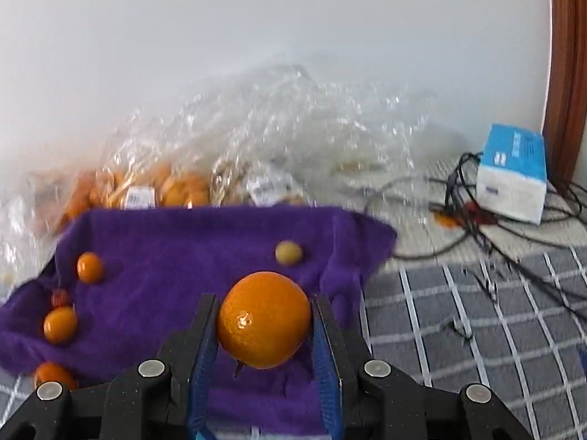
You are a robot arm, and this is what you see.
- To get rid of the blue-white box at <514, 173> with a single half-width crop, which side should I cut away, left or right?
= right
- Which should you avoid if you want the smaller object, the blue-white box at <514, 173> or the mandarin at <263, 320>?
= the blue-white box
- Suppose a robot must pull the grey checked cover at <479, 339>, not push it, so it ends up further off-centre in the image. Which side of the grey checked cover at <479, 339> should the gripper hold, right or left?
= right
